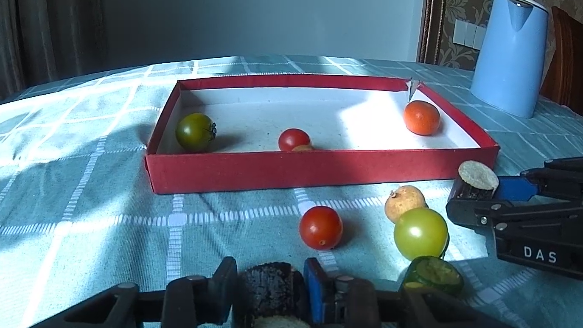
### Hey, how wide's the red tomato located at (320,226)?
About 0.027 m, judging by the image.

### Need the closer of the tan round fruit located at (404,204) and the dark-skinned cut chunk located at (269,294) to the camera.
Closer: the dark-skinned cut chunk

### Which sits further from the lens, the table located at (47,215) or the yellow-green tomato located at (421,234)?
The farther one is the table.

